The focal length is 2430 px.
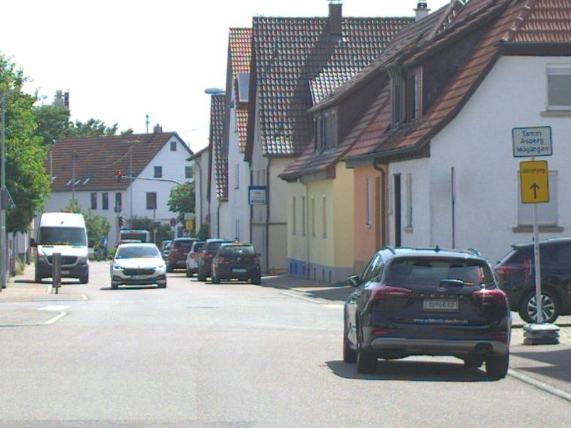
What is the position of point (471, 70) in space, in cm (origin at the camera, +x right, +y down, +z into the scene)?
(491, -376, 6425)

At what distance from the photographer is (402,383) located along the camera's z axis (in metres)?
27.0

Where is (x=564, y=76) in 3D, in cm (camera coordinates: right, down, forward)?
(684, -336, 5976)

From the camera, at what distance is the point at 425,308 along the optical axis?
27928 millimetres

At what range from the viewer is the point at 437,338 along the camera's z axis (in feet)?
91.6

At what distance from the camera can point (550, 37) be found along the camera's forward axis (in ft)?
195

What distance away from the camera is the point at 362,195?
79.7 m

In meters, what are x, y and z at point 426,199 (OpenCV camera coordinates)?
(3.67, -0.39, 63.35)

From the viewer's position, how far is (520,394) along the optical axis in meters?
25.6

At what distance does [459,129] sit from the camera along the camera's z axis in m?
59.3

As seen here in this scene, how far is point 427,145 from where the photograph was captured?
6101 centimetres

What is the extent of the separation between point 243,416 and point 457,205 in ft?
126

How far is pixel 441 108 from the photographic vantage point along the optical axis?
64.4 metres

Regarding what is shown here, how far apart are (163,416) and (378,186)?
172 ft
